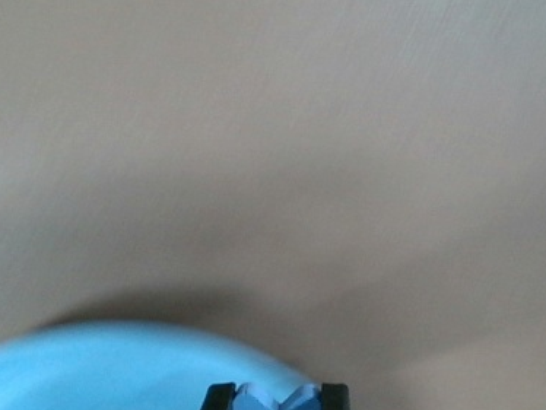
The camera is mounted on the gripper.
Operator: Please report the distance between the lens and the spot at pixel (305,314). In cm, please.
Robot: about 19.8cm
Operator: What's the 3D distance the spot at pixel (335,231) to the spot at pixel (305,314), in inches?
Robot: about 1.2in
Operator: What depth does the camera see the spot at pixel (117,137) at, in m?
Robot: about 0.192m
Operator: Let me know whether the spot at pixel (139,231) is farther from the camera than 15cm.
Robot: yes
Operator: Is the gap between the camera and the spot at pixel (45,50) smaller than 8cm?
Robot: no
